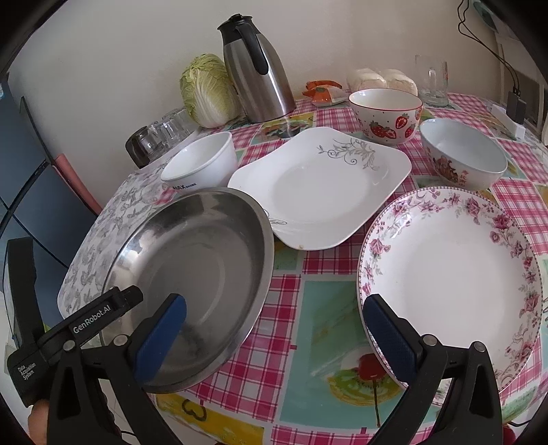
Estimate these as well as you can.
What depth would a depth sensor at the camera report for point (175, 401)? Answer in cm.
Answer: Approximately 12.8 cm.
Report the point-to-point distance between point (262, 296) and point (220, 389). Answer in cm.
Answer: Looks like 8.8 cm.
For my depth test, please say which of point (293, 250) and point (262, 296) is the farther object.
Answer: It would be point (293, 250).
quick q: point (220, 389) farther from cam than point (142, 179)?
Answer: No.
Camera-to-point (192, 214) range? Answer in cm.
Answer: Depth: 26.3 cm.
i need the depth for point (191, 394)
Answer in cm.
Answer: Maybe 13.0 cm.
